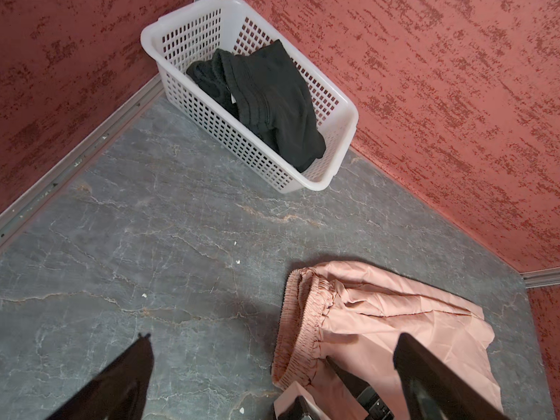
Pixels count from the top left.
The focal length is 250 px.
The real-world length of the white perforated plastic basket comes to approximately 13.9 inches.
The z-distance from the camera to the white perforated plastic basket is 18.8 inches.
